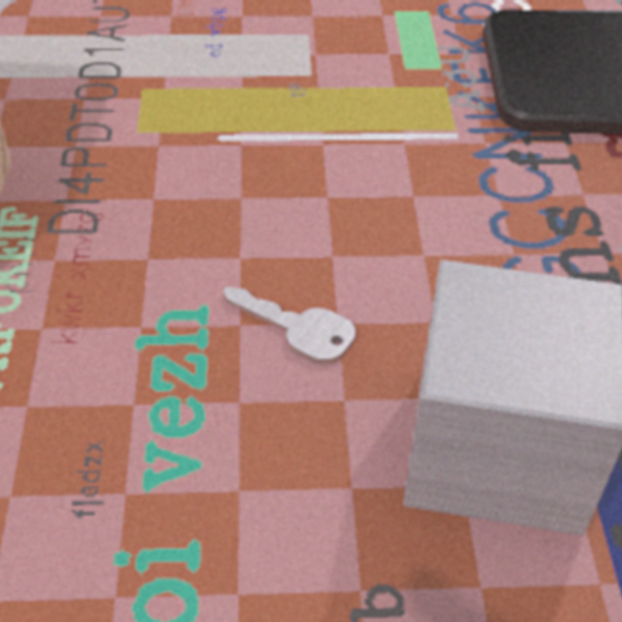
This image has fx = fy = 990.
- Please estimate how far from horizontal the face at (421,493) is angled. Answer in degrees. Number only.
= 90
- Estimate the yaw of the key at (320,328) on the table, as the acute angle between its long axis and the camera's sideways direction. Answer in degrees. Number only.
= 32
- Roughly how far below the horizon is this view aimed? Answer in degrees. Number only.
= 46
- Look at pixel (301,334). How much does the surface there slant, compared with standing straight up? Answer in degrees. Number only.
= 89
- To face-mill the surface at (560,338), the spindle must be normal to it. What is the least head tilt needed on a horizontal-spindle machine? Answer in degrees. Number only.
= 90
